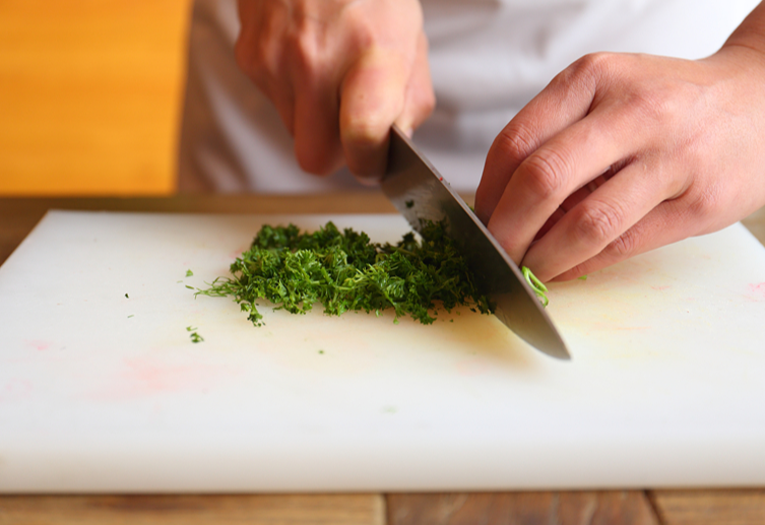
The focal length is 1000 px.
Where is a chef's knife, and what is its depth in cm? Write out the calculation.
Pixel: (471, 243)
Endpoints: (390, 133), (565, 358)
Size in the image = √((565 - 390)² + (358 - 133)²) = 285 px
True size ≈ 11.5 cm
Distance from the camera = focal length × true size / size in the image = 1000 × 11.5 / 285 = 40.4 cm
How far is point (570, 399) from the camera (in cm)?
34.9
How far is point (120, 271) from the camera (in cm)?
43.7
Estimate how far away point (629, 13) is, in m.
0.559
